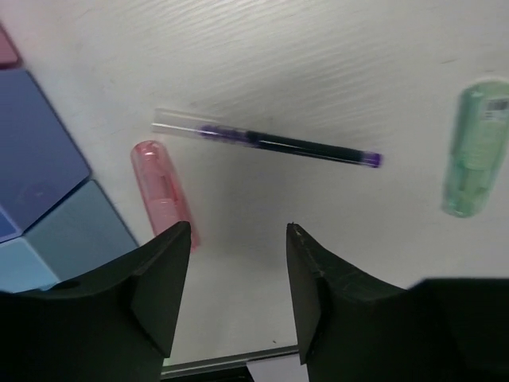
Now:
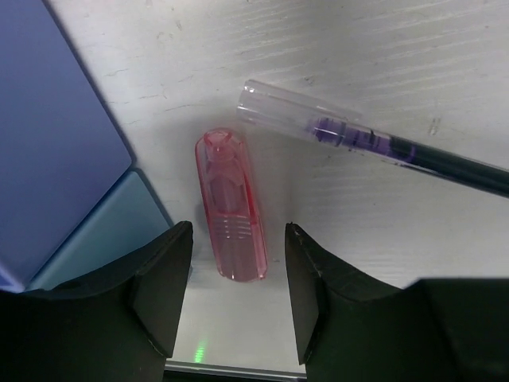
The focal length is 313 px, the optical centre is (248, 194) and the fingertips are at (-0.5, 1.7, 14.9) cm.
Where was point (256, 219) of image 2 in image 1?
[178, 200]
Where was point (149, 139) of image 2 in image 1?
[101, 155]
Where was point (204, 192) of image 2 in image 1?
[141, 186]
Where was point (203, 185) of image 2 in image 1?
[139, 181]
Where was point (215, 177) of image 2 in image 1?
[146, 173]
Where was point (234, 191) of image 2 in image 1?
[160, 182]
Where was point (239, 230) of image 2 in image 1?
[167, 210]
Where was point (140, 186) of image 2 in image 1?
[95, 191]
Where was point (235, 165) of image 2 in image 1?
[158, 164]
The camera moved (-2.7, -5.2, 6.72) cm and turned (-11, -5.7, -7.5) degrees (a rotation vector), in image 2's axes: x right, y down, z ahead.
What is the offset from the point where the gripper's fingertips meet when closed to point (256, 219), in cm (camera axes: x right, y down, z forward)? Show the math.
Match in image 1: (178, 200)
Lens distortion: small
Without the rotation = (178, 200) rotated by (11, 5.7, 7.5) degrees = (213, 133)
Parallax in y = 133 - 219 = -86 px
Pixels from centre = 133 - 194 = -61 px
Depth = (focal length * move down - pixels from centre * move ahead) / parallax = (313 * (-5.2) - (-61) * 6.72) / (-86) = (-1627.6 - (-409.92)) / (-86) = -1217.68 / (-86) = 14.2 cm
Right of the camera = (x - centre x) * depth / focal length = (256 - 248) * 14.2 / 313 = 0.4 cm
Down from the camera = (y - centre y) * depth / focal length = (219 - 194) * 14.2 / 313 = 1.1 cm
From the fingertips = (right, down, depth) - fingertips = (0.4, 1.1, 14.2) - (-0.5, 1.7, 14.9) = (0.9, -0.6, -0.7) cm
Between the fingers? yes
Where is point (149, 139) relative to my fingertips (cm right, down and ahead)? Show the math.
Match in image 1: (101, 155)
Lens distortion: small
Without the rotation = (101, 155) rotated by (11, 5.7, 7.5) degrees = (142, 77)
Parallax in y = 77 - 139 = -62 px
Pixels from centre = 77 - 194 = -117 px
Depth = (focal length * move down - pixels from centre * move ahead) / parallax = (313 * (-5.2) - (-117) * 6.72) / (-62) = (-1627.6 - (-786.24)) / (-62) = -841.36 / (-62) = 13.6 cm
Right of the camera = (x - centre x) * depth / focal length = (149 - 248) * 13.6 / 313 = -4.3 cm
Down from the camera = (y - centre y) * depth / focal length = (139 - 194) * 13.6 / 313 = -2.4 cm
From the fingertips = (right, down, depth) - fingertips = (-4.3, -2.4, 13.6) - (-0.5, 1.7, 14.9) = (-3.8, -4.1, -1.3) cm
Between the fingers? no
